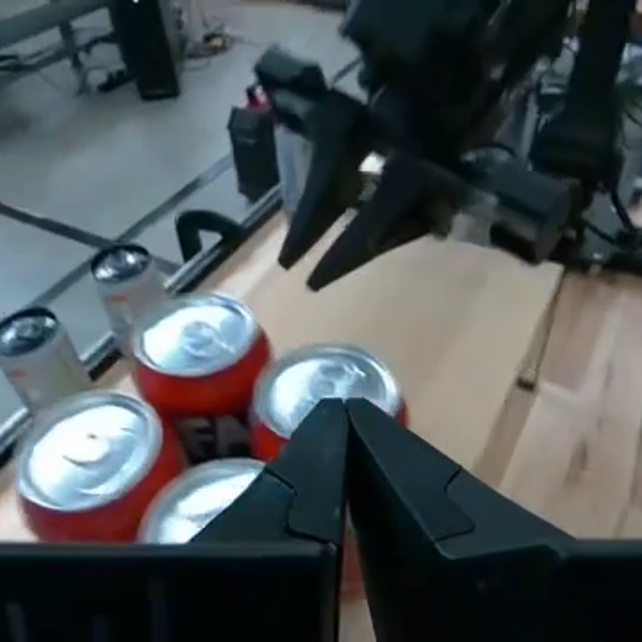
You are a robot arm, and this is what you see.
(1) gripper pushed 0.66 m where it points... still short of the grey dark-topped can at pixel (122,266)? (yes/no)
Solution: no
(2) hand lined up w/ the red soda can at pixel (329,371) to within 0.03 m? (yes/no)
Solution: no
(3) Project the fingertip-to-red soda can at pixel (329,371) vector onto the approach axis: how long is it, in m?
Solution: approximately 0.115 m
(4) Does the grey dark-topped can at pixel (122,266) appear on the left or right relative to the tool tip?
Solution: left
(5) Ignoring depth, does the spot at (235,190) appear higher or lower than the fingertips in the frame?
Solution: higher
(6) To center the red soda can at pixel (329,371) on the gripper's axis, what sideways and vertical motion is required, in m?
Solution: 0.003 m right; 0.041 m down
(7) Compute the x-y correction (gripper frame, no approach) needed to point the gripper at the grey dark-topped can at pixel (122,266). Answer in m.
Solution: 0.162 m left; 0.068 m down
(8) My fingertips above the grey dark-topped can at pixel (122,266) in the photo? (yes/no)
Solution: no
